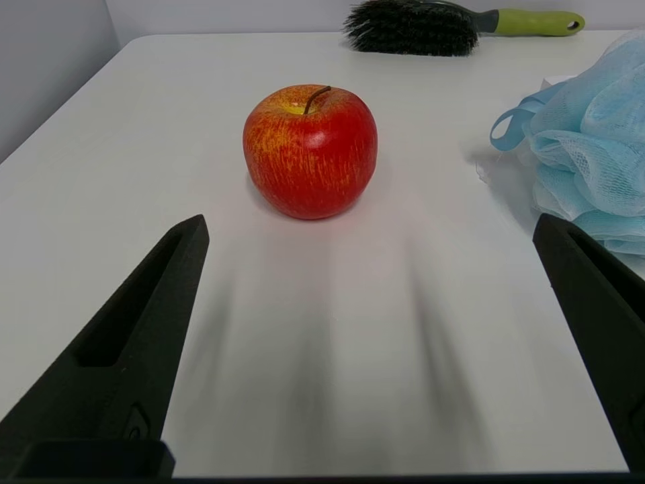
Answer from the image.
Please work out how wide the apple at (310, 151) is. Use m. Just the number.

0.078

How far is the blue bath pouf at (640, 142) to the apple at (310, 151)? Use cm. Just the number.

16.1

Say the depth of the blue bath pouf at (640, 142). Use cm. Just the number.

20.1

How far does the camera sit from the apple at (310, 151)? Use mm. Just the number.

235

